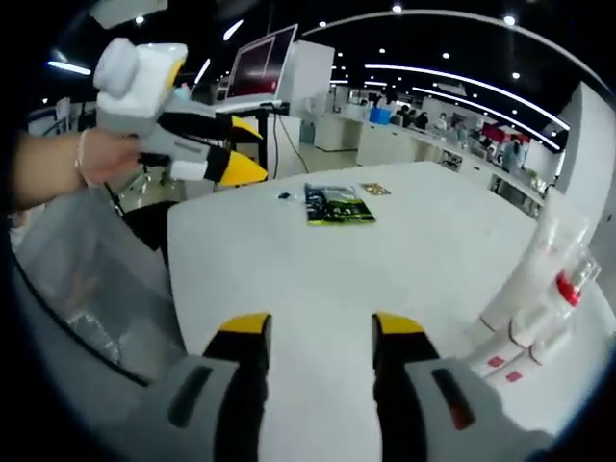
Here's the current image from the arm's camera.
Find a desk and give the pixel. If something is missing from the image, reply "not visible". (x=385, y=269)
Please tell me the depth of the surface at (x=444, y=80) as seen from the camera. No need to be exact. 133 inches
